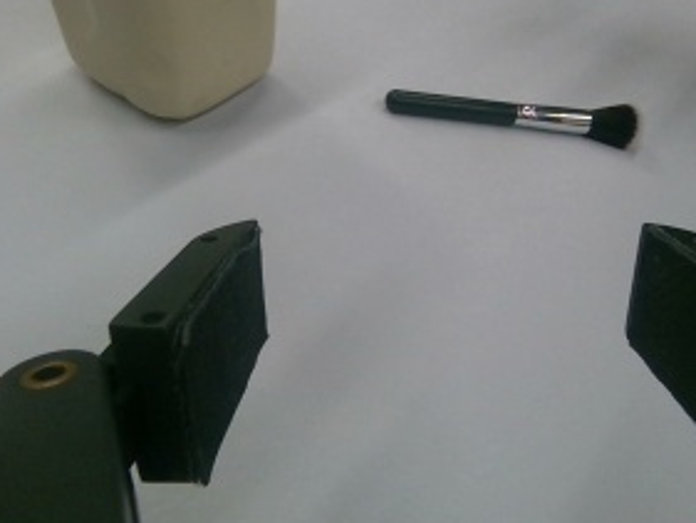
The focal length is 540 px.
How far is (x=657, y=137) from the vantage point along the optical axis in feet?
1.030

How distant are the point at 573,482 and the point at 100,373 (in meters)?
0.169

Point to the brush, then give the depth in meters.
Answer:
(513, 115), 0.293 meters

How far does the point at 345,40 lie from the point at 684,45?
0.889 feet

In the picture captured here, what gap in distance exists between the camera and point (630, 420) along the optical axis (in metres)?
0.200

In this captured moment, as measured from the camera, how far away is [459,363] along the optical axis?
206 mm

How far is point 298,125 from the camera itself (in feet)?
0.914

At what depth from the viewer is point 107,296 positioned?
206mm

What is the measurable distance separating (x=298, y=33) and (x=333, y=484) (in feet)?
0.869

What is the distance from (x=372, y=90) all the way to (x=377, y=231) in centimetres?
10.6

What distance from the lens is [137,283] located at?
0.690 ft

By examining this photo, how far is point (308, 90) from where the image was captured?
29.7cm

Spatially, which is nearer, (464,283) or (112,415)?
(112,415)

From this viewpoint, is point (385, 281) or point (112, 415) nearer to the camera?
point (112, 415)

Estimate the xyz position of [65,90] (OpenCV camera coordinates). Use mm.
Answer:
(-138, -84, 272)

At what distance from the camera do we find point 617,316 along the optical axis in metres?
0.229

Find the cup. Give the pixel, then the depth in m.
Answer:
(167, 28), 0.222 m

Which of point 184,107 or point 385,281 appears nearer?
point 385,281

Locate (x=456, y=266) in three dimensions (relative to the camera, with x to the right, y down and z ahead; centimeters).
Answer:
(4.8, 0.2, 23.4)
